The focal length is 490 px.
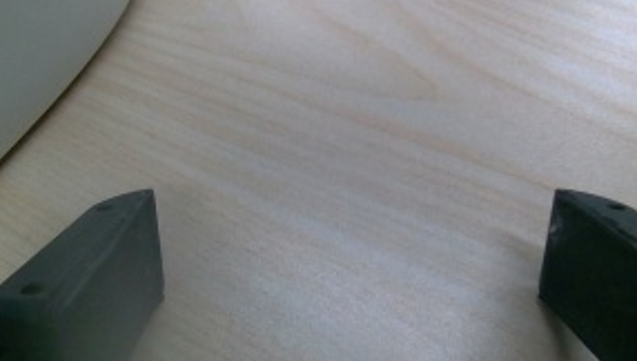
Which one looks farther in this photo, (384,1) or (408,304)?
(384,1)

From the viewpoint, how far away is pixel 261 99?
0.144m

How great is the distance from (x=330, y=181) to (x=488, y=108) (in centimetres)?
5.2

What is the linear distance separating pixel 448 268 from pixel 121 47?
0.398 feet

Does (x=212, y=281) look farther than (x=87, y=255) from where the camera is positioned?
Yes

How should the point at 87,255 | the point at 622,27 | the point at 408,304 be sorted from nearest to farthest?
the point at 87,255 → the point at 408,304 → the point at 622,27

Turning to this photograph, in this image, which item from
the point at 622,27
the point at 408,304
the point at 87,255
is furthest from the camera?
the point at 622,27

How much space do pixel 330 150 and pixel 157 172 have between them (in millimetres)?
49

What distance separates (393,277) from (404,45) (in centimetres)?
7.4

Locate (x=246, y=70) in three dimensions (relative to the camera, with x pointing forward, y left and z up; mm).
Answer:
(149, 22, 34)

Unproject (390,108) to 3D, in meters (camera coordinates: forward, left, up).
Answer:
(0.142, -0.021, 0.021)

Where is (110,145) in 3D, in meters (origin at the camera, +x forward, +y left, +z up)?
(0.139, 0.061, 0.010)

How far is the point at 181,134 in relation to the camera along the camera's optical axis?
0.459ft

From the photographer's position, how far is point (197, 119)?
14.2cm

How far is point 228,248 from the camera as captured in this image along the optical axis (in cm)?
12.4

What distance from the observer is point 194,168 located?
0.135 m

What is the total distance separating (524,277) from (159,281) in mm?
89

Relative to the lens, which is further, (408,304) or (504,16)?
(504,16)

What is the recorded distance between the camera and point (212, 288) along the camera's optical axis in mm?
119

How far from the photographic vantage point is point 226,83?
0.483 ft

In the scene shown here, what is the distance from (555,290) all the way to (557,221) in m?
0.015

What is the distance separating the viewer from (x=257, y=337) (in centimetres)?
11.3

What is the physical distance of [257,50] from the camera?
0.153m
